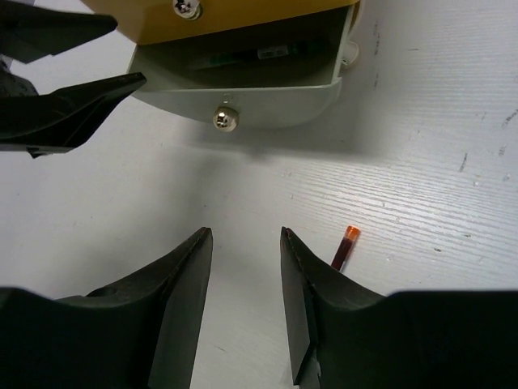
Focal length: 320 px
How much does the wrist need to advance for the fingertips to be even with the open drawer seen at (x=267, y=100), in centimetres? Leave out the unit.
12.7

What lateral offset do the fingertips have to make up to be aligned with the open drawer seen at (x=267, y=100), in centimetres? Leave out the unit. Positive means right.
1.2

